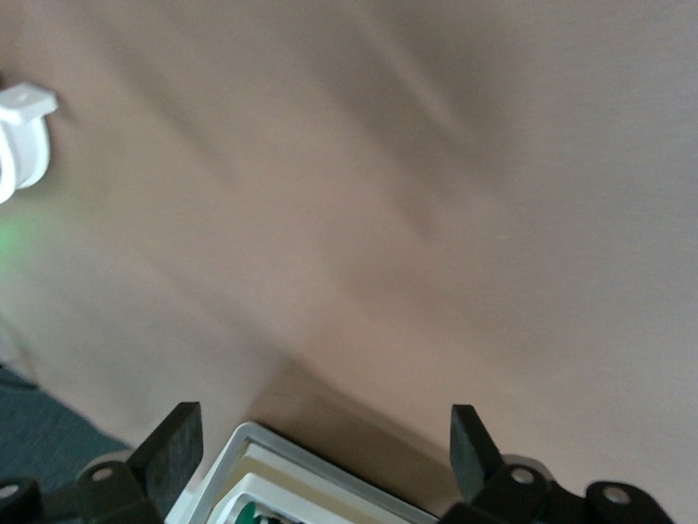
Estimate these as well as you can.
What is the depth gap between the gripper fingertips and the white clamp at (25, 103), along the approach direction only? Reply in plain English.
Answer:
In the pointing direction, the distance still to close between the jaws and the white clamp at (25, 103) is 0.060 m.
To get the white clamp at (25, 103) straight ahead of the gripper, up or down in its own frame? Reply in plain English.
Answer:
To aim directly at the white clamp at (25, 103), the end effector must shift, in its own frame, up.
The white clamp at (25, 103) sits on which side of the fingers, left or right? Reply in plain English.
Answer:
The white clamp at (25, 103) lies to the gripper's left.
